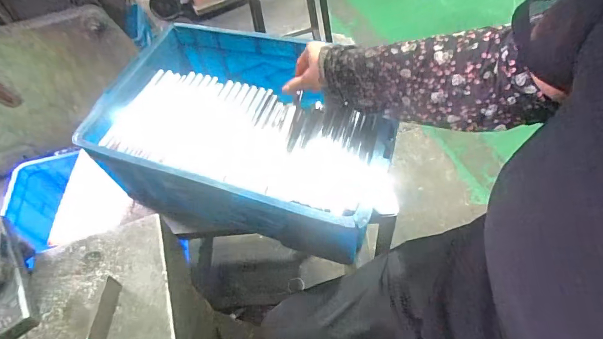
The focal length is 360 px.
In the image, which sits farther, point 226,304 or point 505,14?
point 505,14

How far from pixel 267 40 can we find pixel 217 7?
5.299 feet

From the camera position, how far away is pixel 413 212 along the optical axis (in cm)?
124.7

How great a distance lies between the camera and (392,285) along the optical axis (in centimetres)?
46.3

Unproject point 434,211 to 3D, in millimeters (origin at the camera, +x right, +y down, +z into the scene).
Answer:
(453, 142, 1246)

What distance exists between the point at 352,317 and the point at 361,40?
1834 mm

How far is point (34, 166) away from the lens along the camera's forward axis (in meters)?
1.010

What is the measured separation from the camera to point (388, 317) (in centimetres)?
45.1

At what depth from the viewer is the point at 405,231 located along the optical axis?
48.55 inches

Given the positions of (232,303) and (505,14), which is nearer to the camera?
(232,303)

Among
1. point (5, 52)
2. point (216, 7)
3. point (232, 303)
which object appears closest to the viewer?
point (232, 303)

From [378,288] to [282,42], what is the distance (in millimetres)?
431

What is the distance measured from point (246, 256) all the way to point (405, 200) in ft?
1.927

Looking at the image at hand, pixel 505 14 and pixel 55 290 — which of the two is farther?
pixel 505 14

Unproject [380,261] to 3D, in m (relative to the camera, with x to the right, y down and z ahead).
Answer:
(0.107, 0.125, 0.494)

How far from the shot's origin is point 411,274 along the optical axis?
45.0 cm

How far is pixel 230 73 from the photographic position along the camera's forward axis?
73.0cm

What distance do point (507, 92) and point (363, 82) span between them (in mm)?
165

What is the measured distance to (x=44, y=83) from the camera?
4.296 feet

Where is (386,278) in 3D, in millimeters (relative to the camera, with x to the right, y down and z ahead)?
(110, 141, 471)

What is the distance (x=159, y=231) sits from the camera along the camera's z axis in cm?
41.6

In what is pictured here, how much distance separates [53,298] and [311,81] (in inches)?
15.80

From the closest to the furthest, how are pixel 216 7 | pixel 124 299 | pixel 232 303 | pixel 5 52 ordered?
pixel 124 299 < pixel 232 303 < pixel 5 52 < pixel 216 7
